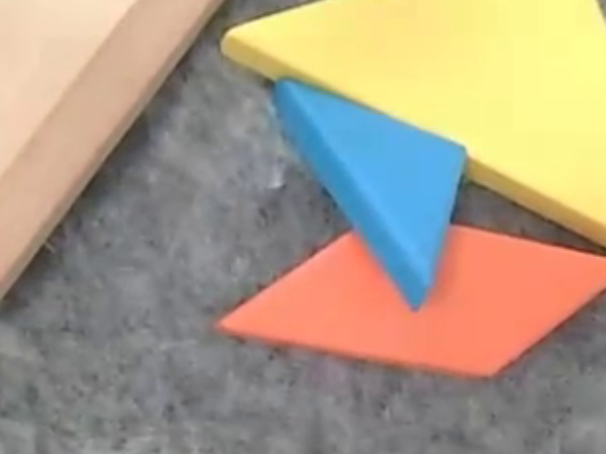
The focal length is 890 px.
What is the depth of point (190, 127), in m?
0.156
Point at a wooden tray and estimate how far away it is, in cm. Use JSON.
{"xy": [105, 97], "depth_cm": 14.6}
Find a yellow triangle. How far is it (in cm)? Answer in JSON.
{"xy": [518, 75], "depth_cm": 15.8}
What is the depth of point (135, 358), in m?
0.150
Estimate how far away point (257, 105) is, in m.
0.158
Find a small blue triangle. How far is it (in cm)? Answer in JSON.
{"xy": [389, 174], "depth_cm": 14.6}
